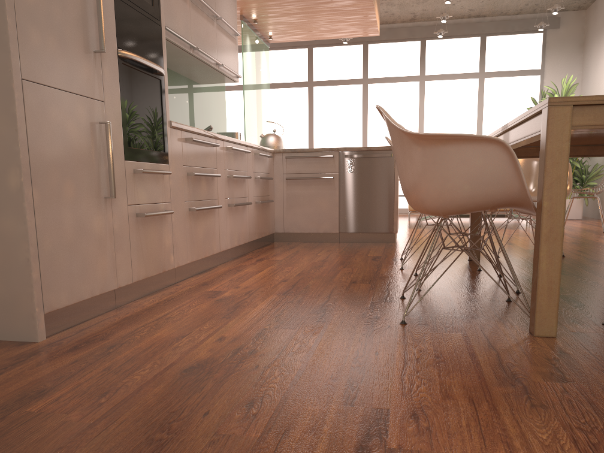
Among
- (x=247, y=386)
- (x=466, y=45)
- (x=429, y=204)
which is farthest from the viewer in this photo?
(x=466, y=45)

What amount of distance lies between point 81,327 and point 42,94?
2.85 feet

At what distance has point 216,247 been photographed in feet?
11.9

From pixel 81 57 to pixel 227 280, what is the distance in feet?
4.62

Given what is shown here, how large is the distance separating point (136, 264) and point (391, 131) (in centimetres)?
134

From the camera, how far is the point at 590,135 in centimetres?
287

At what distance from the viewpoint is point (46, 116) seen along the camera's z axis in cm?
193

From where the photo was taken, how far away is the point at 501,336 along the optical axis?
1.85 metres

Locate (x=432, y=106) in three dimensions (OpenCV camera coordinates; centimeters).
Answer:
(235, -214, 982)

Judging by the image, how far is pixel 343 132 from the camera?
33.3 ft

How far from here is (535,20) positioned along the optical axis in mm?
9361

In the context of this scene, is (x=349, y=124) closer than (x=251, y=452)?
No

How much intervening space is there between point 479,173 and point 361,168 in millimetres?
3123

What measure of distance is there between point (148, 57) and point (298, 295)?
1.39 m

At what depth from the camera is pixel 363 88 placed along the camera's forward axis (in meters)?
10.0

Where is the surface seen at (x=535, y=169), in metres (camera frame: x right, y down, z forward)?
(1.89, -0.46, 4.34)

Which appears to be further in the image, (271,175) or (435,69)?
(435,69)

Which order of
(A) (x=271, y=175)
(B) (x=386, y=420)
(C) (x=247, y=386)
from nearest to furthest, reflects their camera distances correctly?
(B) (x=386, y=420)
(C) (x=247, y=386)
(A) (x=271, y=175)

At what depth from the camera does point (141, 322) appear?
212cm

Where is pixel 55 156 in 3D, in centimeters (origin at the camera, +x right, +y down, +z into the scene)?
(-91, -26, 197)

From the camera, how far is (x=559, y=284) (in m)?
1.82

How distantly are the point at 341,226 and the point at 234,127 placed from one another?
6.00m

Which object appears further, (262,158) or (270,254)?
(262,158)
